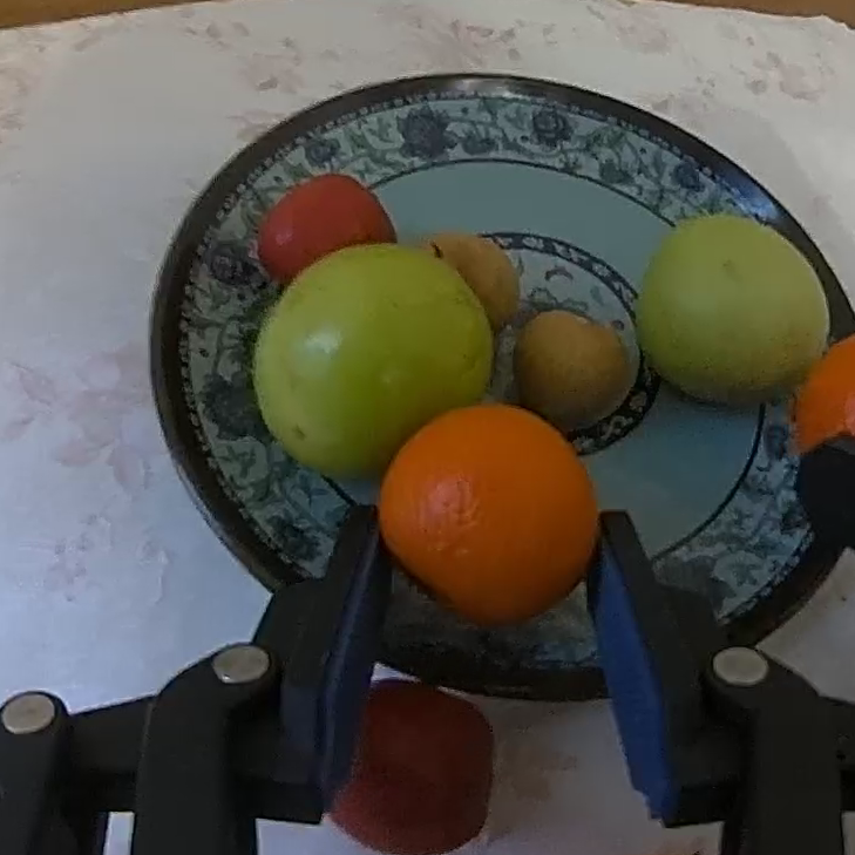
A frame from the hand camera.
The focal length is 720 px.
**Question:** In pixel coordinates with the origin at the top-left and y increasing downward, which has the larger y value: the red apple @ (419, 777) or the orange @ (487, 496)?
**Answer:** the red apple

**Question:** To push the orange @ (487, 496) away from the red fruit @ (324, 221), should I put my hand on the left or right side of the orange @ (487, 496), as seen from the camera?
**Answer:** left

